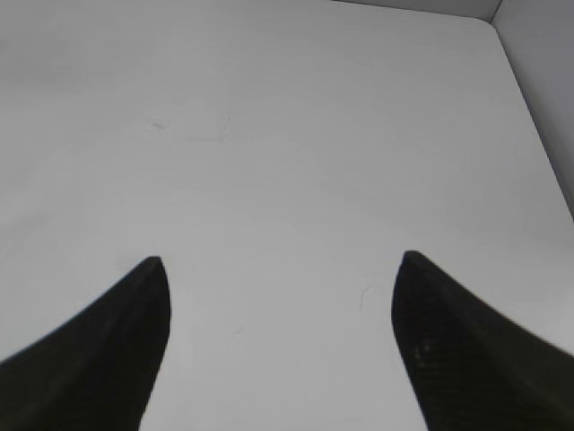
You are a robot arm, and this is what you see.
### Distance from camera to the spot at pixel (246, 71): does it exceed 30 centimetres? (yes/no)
yes

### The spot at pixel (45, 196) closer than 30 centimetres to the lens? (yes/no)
no

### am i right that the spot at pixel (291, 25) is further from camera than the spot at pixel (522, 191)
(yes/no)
yes

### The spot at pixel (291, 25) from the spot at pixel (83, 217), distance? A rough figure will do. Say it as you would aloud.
thirty-six centimetres

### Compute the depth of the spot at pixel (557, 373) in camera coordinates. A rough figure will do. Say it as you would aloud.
seven centimetres

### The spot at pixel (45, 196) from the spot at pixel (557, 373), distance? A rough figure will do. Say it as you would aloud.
forty centimetres

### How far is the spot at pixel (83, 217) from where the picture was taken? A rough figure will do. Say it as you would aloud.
thirty-seven centimetres

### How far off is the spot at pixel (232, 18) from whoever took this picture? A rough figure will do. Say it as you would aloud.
fifty-seven centimetres

